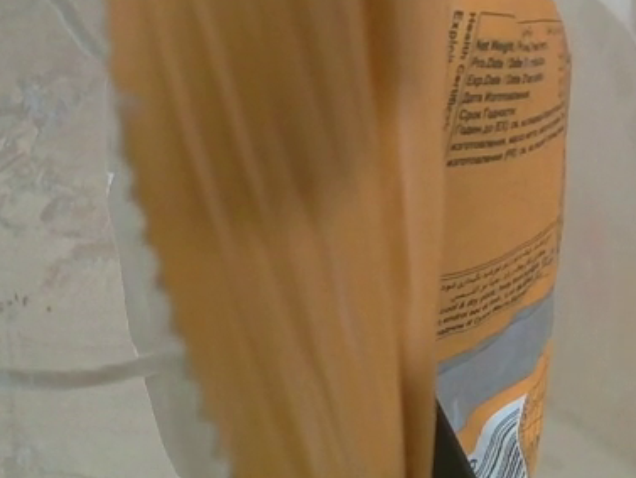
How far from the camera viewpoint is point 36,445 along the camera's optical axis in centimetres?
44.0

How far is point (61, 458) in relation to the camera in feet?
1.433

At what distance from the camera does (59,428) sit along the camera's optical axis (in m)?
0.438

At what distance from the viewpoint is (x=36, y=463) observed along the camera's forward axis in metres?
0.439

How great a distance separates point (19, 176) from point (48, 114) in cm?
4.6

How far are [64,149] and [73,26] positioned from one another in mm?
88

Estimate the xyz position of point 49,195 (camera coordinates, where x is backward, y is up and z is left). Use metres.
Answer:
(-0.456, 0.030, 0.177)

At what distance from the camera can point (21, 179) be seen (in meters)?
0.461

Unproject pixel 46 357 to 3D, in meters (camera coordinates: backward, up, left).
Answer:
(-0.445, -0.074, 0.172)

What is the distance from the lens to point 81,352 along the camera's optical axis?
0.441m

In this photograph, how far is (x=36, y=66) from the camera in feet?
1.535

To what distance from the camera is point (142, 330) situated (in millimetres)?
433

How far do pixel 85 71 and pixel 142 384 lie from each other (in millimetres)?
213

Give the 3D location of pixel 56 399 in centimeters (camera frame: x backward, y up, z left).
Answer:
(-44.1, -10.0, 16.3)

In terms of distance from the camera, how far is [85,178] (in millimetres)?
453
